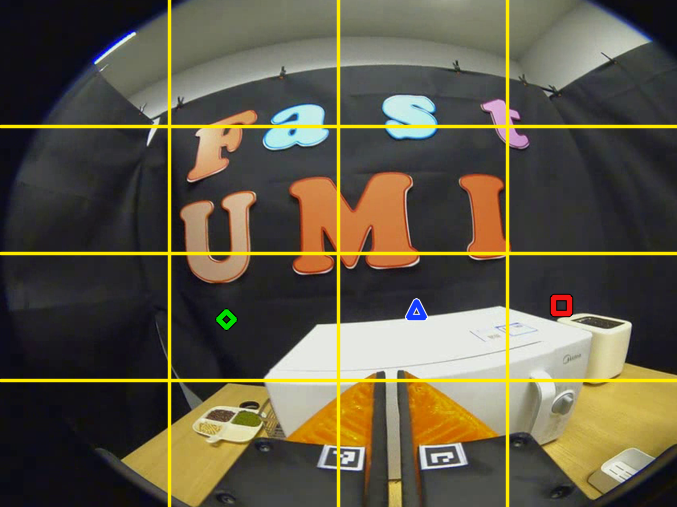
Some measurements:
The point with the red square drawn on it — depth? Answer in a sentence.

The point with the red square drawn on it appears at a camera distance of 60.5 cm.

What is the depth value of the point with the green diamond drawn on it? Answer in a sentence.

Relative to the camera, the point with the green diamond drawn on it sits at a depth of 77.9 cm.

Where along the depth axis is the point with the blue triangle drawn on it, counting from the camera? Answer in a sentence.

In this image, the depth of the point with the blue triangle drawn on it is roughly 69.3 cm.

